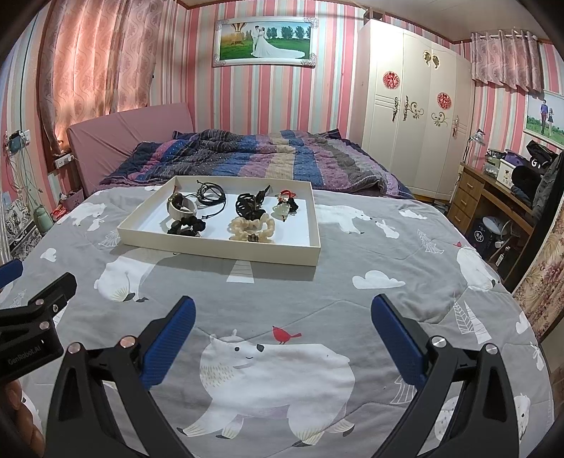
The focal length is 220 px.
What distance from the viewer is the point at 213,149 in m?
1.716

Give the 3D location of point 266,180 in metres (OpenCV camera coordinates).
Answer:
(-0.035, -0.108, 0.483)

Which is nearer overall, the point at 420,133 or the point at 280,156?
the point at 280,156

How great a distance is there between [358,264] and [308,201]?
191mm

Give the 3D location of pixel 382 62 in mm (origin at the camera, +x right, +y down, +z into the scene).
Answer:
(1080, -1803, 1676)

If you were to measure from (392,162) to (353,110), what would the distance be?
2.836 feet

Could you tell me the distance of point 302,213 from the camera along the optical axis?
1.404ft

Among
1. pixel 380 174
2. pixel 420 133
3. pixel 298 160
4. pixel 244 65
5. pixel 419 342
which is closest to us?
pixel 419 342

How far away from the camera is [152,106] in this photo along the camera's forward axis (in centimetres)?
177.9

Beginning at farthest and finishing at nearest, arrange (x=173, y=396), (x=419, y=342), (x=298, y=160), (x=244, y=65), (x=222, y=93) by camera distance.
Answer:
1. (x=222, y=93)
2. (x=244, y=65)
3. (x=298, y=160)
4. (x=173, y=396)
5. (x=419, y=342)

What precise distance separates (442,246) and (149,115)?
2505 millimetres

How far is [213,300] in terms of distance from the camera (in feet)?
0.790

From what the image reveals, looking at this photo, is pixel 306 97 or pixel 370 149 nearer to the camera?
pixel 370 149

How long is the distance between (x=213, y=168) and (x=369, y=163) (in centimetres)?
117.3

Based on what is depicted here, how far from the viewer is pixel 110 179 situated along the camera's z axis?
119.4 centimetres

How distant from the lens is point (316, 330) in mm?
217

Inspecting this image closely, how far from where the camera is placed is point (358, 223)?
40.3 centimetres

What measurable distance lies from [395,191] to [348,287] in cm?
111.7

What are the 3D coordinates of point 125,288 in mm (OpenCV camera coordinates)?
(-213, 79, 234)

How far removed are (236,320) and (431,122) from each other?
2.871 metres

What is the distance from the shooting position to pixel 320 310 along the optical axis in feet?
0.789

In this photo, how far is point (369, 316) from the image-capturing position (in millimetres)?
232

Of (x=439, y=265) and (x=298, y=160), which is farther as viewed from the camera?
(x=298, y=160)
